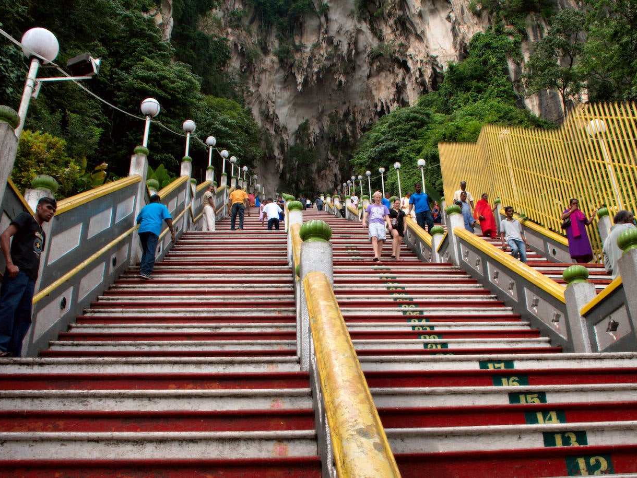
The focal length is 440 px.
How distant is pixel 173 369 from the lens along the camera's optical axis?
3.48 m

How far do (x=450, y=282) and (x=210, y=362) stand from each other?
13.8ft

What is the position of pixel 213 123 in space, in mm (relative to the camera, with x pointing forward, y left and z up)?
(26593, 6301, 6907)

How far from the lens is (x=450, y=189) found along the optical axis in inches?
553

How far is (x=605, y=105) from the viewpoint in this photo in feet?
26.7

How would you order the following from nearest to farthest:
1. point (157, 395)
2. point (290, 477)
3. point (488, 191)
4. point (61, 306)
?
1. point (290, 477)
2. point (157, 395)
3. point (61, 306)
4. point (488, 191)

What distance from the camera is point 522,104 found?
96.3ft

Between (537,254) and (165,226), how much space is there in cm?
741

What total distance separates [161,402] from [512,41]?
3384 cm

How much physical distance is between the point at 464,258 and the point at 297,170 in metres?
37.7

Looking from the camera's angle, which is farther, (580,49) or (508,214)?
(580,49)

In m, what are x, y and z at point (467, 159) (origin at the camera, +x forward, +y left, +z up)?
(13.15, -4.41, 2.37)

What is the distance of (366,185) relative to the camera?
114 feet

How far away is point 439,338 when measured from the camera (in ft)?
15.1

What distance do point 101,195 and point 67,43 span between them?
49.7 ft

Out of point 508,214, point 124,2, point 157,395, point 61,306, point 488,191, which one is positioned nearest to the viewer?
point 157,395

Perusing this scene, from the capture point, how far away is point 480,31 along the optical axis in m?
31.7

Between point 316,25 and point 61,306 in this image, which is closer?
point 61,306

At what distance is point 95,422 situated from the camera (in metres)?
2.83

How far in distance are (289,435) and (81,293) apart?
372 centimetres

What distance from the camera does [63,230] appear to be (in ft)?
15.9

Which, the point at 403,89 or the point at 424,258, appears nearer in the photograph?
the point at 424,258

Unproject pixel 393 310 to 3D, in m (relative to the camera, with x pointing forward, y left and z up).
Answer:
(5.32, -0.91, -0.85)
